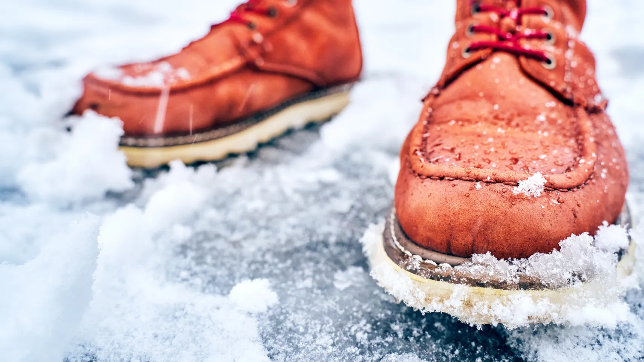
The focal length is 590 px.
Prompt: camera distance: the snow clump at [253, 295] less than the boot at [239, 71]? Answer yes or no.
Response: yes

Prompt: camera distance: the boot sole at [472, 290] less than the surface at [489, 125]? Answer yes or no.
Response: yes

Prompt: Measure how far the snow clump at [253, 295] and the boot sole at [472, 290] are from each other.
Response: 118 mm

